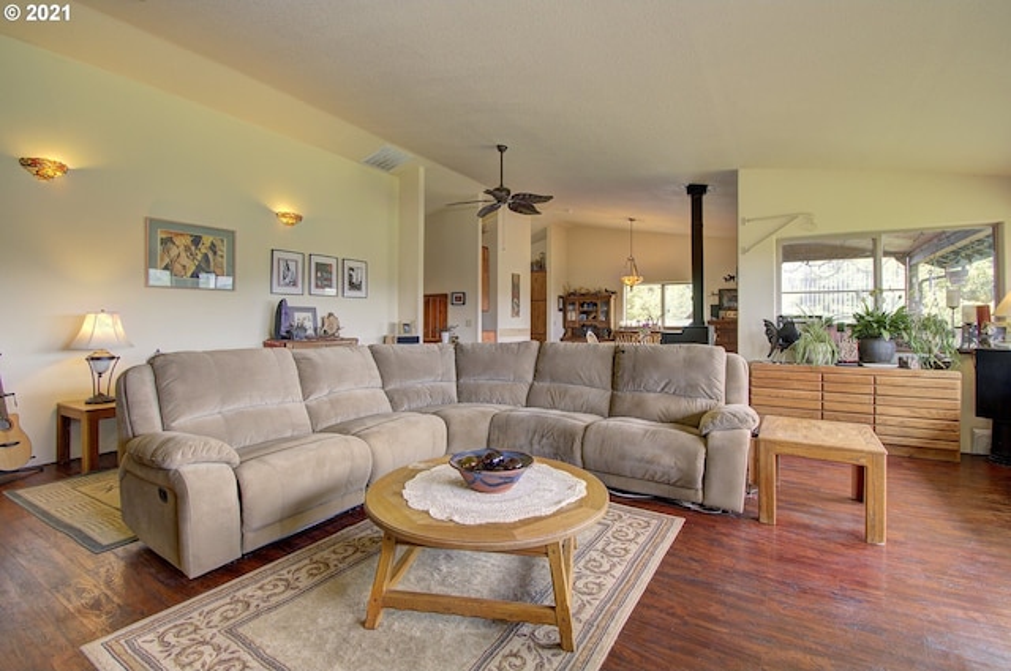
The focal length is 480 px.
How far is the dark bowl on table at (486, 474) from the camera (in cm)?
198.9
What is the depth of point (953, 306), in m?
4.348
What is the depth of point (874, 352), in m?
4.309
